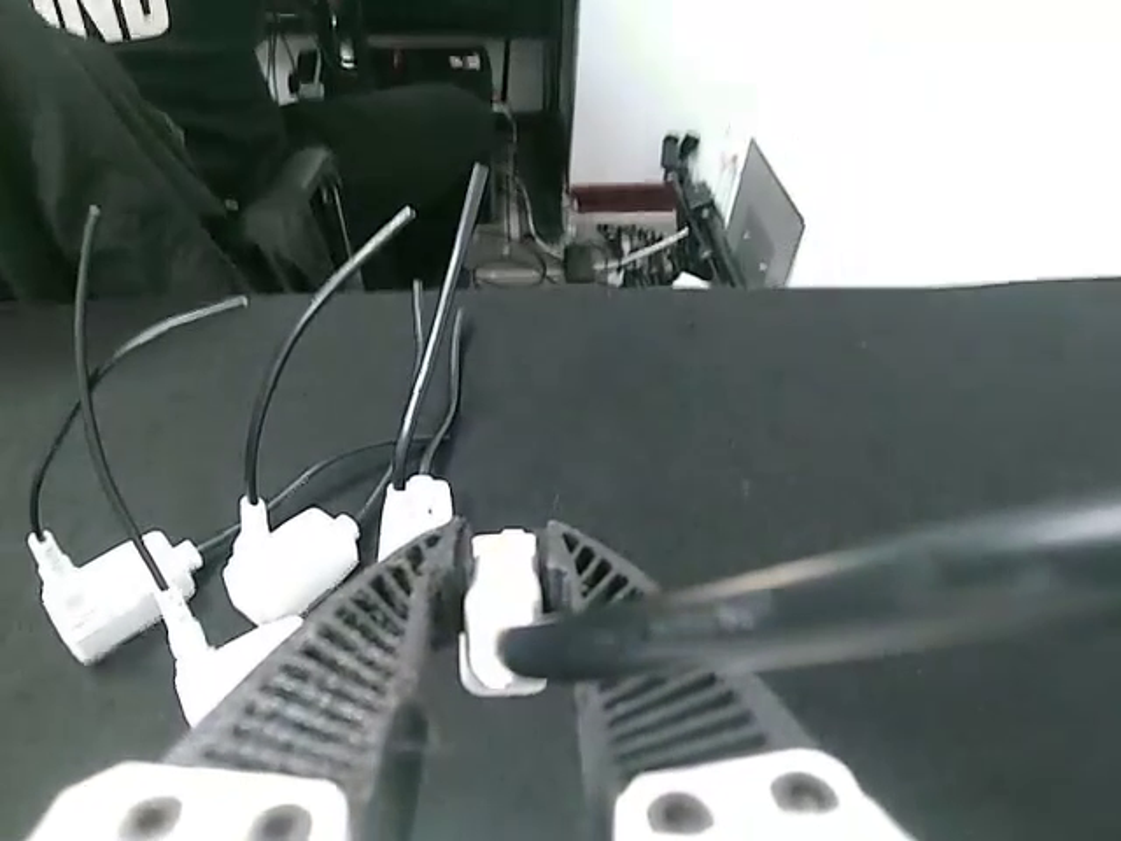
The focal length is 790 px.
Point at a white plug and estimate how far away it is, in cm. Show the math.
Location: (494, 614)
Edges: (464, 615), (542, 611)
Apparent size = sqrt((542 - 464)**2 + (615 - 611)**2) = 78 px
Real size ~ 1.2 cm
Distance from the camera = focal length * real size / apparent size = 790 * 1.2 / 78 = 12.2 cm
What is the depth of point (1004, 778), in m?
0.28
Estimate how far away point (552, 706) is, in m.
0.29
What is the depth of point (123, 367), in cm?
41.9
